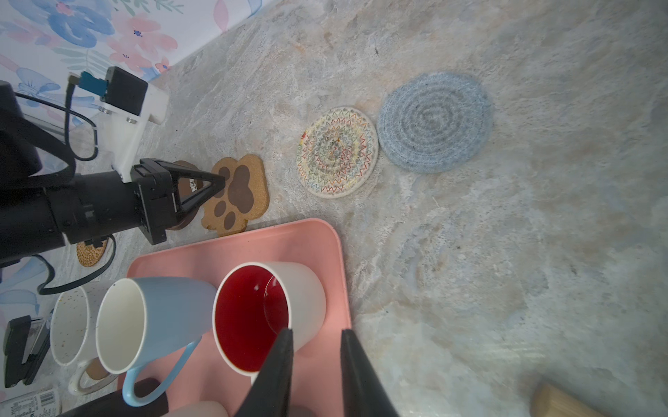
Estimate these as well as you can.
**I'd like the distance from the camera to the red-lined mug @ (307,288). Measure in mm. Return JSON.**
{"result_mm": 223}

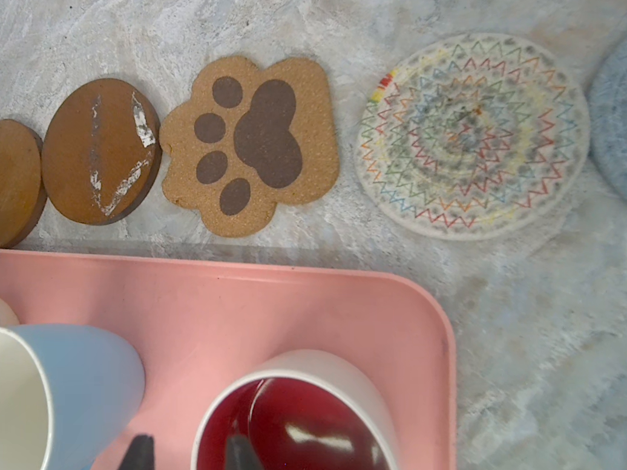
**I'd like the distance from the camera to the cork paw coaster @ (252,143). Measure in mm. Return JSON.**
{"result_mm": 276}

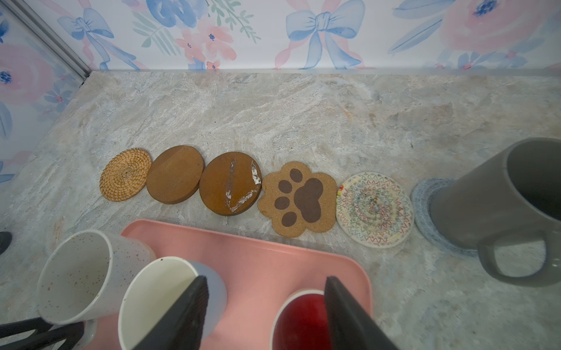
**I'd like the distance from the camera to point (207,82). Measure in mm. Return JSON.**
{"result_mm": 479}

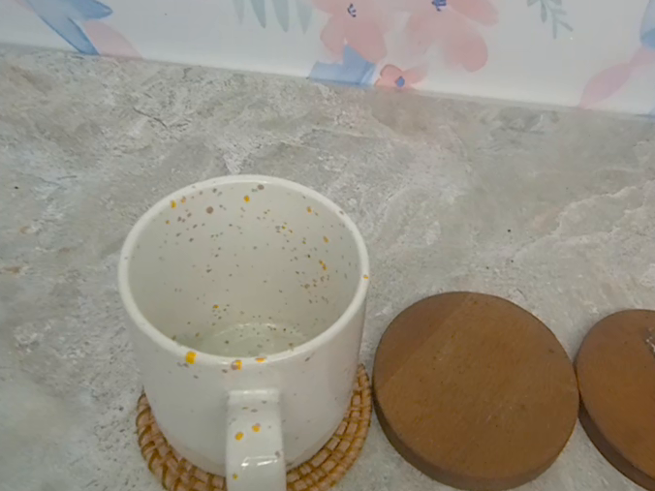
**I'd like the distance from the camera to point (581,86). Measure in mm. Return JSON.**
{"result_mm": 532}

